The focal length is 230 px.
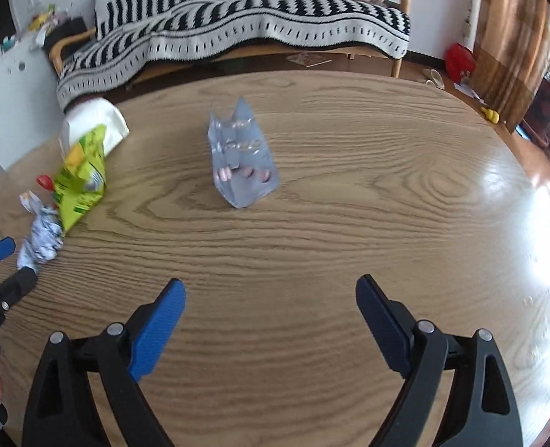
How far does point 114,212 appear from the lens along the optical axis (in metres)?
0.17

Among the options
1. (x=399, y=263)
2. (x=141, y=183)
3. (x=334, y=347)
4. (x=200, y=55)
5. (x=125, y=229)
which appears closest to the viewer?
(x=334, y=347)

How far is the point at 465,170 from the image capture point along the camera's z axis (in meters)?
0.17

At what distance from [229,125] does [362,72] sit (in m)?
1.42

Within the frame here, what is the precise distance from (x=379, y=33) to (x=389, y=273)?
0.97 metres

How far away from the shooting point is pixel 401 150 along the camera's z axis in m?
0.18

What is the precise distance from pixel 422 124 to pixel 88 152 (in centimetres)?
32.8

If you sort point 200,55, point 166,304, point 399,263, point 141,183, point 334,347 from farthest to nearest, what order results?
1. point 200,55
2. point 141,183
3. point 399,263
4. point 334,347
5. point 166,304

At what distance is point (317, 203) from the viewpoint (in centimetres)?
16.0

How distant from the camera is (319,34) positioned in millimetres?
637

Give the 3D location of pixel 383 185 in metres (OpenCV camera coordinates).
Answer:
(0.084, -0.029, 0.165)

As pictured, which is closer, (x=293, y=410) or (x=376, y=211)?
(x=293, y=410)

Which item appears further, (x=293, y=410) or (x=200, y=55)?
(x=200, y=55)

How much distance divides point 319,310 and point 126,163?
0.712 ft

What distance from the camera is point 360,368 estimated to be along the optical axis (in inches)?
4.15

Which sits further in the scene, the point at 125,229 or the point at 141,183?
the point at 141,183

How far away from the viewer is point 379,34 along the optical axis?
2.021 ft

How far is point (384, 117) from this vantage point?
210 millimetres

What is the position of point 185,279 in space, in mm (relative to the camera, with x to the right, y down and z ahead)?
(-56, 36, 136)

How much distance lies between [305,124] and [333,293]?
0.15m

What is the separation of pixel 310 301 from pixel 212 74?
1.42 metres

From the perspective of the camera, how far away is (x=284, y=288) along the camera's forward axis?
0.13 metres

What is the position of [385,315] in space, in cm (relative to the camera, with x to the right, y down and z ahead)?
(4.3, 3.6, 7.8)
